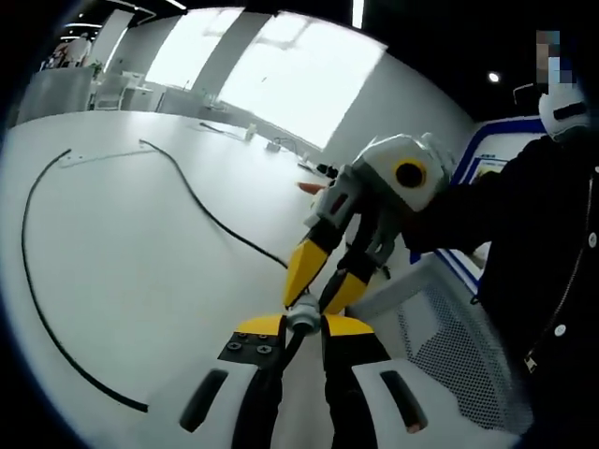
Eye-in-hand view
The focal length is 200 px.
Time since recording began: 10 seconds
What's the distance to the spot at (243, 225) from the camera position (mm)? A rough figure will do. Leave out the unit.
352
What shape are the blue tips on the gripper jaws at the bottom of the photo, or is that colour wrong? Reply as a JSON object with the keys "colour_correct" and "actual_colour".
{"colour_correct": false, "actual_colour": "yellow"}
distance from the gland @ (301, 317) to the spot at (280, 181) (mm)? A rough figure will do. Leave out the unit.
671
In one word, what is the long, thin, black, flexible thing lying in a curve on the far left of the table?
Cable
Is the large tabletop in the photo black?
No, it's white.
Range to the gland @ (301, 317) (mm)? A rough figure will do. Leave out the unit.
113
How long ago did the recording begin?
The recording began 10 seconds ago.
